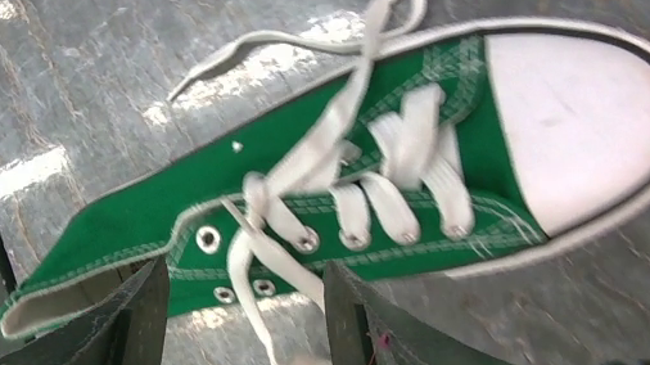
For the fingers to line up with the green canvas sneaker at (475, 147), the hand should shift 7.7 cm to the right.
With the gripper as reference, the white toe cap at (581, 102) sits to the right.
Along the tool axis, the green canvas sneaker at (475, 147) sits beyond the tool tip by 4.2 cm.
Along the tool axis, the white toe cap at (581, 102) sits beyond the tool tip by 4.5 cm.
